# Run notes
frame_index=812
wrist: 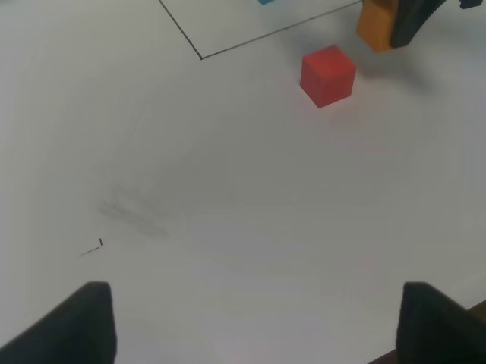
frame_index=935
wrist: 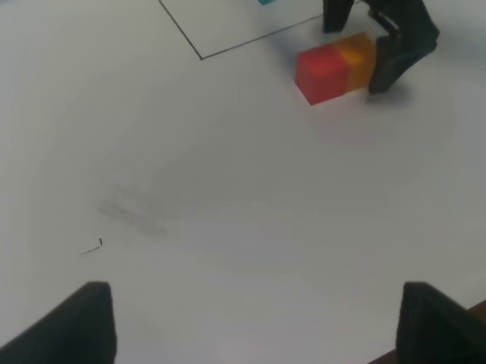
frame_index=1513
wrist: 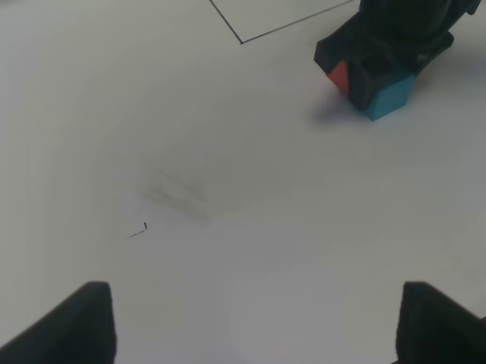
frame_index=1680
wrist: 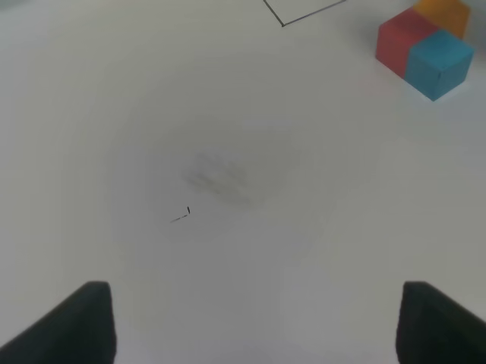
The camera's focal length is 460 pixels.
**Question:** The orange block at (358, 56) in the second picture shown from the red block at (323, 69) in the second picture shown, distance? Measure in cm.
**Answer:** 4 cm.

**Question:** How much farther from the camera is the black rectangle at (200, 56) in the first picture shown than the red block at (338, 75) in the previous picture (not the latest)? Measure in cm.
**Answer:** 13 cm.

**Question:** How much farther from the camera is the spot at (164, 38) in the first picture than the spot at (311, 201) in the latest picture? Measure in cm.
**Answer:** 19 cm.

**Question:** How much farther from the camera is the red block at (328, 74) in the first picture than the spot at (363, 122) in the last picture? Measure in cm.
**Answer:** 6 cm.

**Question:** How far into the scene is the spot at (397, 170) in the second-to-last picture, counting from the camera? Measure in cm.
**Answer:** 37 cm.

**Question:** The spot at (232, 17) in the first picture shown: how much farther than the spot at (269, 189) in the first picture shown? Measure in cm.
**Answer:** 15 cm.

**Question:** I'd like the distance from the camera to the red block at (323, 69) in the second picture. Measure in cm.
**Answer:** 45 cm.

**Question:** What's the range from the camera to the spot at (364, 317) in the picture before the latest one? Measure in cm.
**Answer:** 31 cm.

